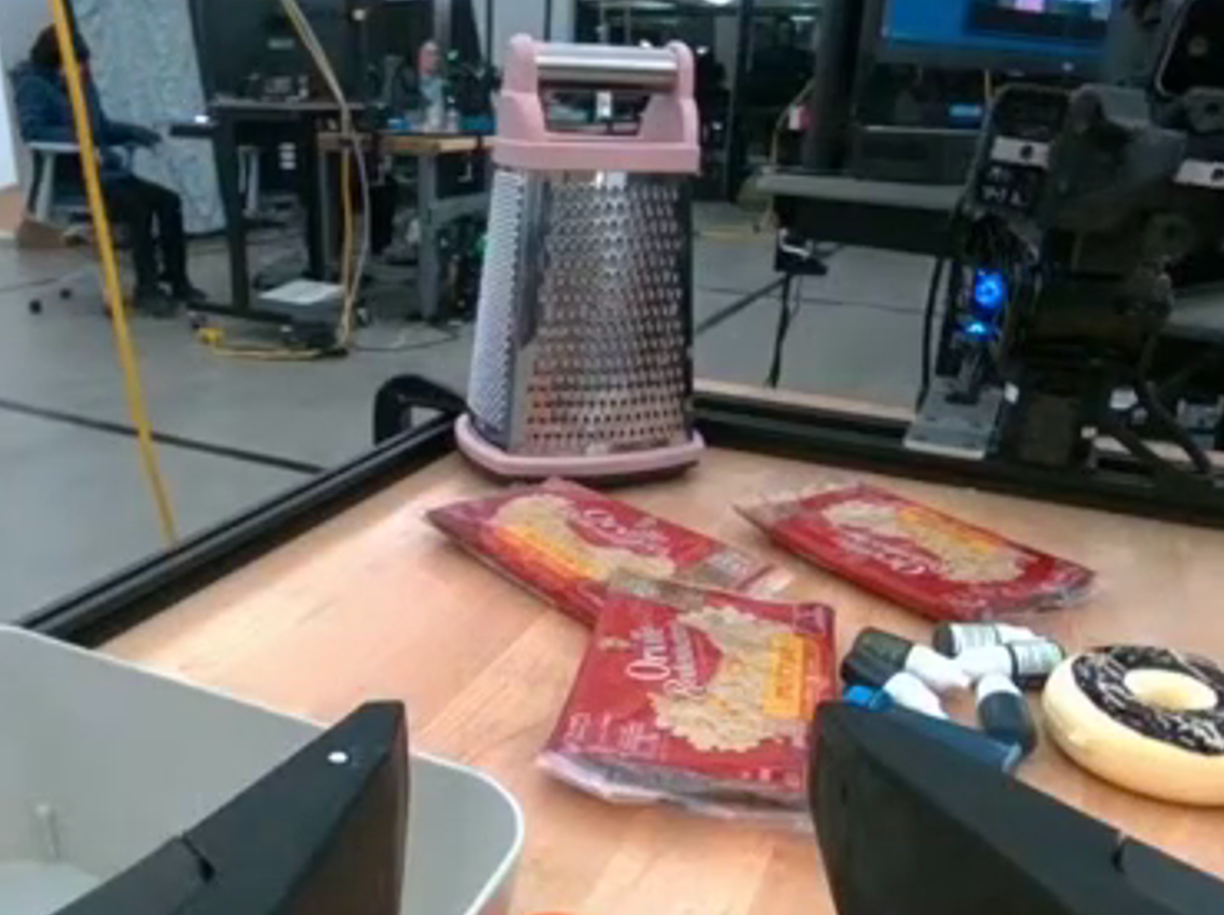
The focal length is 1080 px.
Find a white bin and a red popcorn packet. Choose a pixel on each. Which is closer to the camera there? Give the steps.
White bin: pixel (28, 734), depth: about 31.7 cm
Red popcorn packet: pixel (943, 568), depth: about 54.4 cm
Comparison: 31.7 < 54.4
Answer: white bin
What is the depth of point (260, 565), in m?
0.559
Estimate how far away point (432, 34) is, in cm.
490.2
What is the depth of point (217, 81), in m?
4.336
